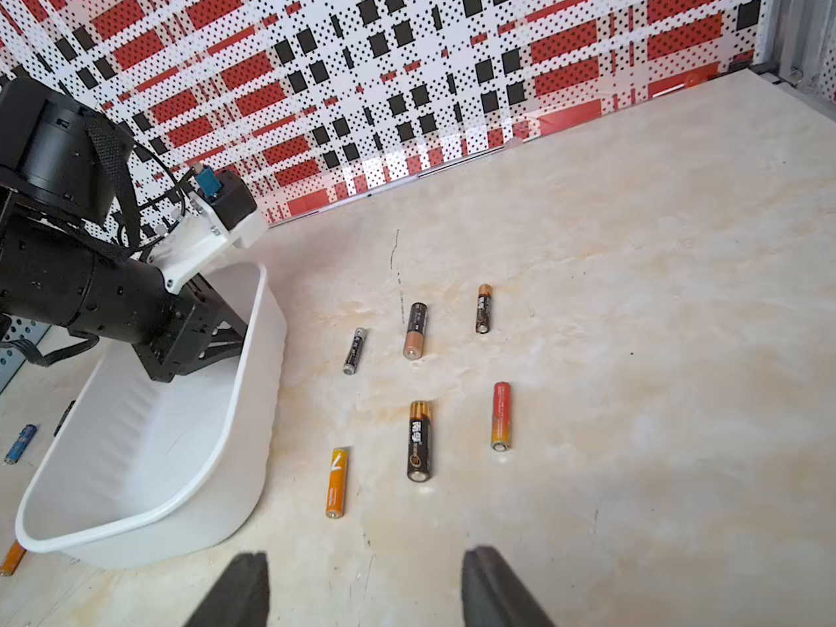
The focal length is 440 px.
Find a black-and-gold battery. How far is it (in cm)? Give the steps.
Position in the image: (418, 414)
Edge pixels: (419, 401), (419, 482)
Span in the image = 482 - 401 = 81 px
Physical span ≈ 5.0 cm
Distance = focal length · physical span / span in the image = 440 · 5.0 / 81 = 27.2 cm
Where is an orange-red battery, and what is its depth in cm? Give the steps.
Position in the image: (502, 403)
Edge pixels: (501, 382), (501, 451)
Span in the image = 451 - 382 = 69 px
Physical span ≈ 4.2 cm
Distance = focal length · physical span / span in the image = 440 · 4.2 / 69 = 26.8 cm
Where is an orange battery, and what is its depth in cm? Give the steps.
Position in the image: (335, 510)
Edge pixels: (334, 518), (340, 448)
Span in the image = √((340 - 334)² + (518 - 448)²) = 70 px
Physical span ≈ 4.2 cm
Distance = focal length · physical span / span in the image = 440 · 4.2 / 70 = 26.4 cm
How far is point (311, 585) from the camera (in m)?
0.251
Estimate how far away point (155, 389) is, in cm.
42.6
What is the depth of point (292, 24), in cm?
52.6
